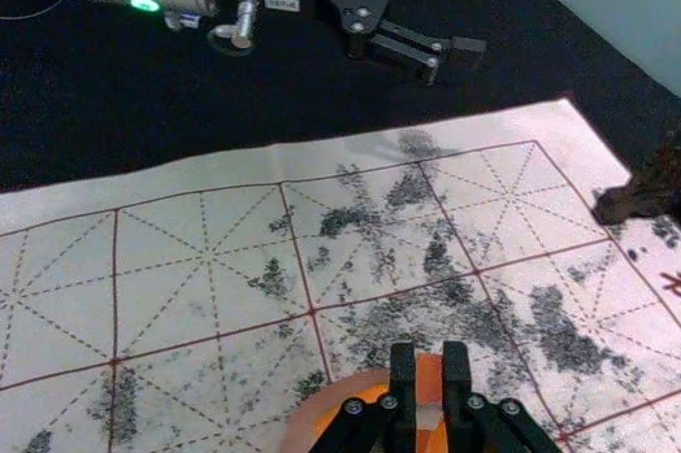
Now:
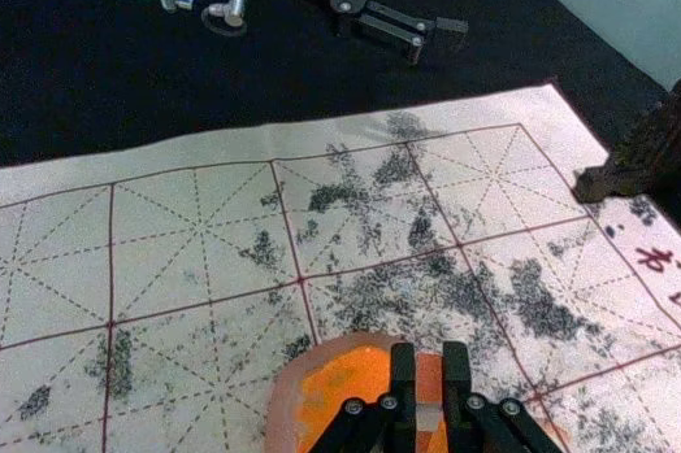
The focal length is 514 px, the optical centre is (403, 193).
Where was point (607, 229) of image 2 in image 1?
[630, 252]
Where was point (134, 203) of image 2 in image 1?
[139, 230]
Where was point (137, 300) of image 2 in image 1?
[142, 335]
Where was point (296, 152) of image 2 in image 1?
[306, 174]
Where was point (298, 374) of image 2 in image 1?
[311, 414]
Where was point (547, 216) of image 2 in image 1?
[567, 239]
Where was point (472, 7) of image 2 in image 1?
[482, 18]
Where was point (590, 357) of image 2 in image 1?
[617, 393]
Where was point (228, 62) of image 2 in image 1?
[234, 80]
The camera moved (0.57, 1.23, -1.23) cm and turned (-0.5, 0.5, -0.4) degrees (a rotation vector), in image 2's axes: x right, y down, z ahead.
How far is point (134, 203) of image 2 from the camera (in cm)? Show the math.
In image 1: (139, 230)
Lens distortion: small
Without the rotation = (139, 230) rotated by (0.5, -0.5, 0.4) degrees = (133, 224)
Shift in y = 224 - 203 = 21 px
Pixels from centre = 224 - 193 = 31 px
Depth = (focal length * move down - pixels from centre * move ahead) / shift = (514 * 1.23 - 31 * (-1.23)) / 21 = (632.22 - (-38.13)) / 21 = 670.35 / 21 = 31.9 cm
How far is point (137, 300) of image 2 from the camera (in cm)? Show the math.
In image 1: (142, 335)
Lens distortion: small
Without the rotation = (142, 335) rotated by (0.5, -0.5, 0.4) degrees = (136, 329)
Shift in y = 329 - 300 = 29 px
Pixels from centre = 329 - 193 = 136 px
Depth = (focal length * move down - pixels from centre * move ahead) / shift = (514 * 1.23 - 136 * (-1.23)) / 29 = (632.22 - (-167.28)) / 29 = 799.5 / 29 = 27.6 cm
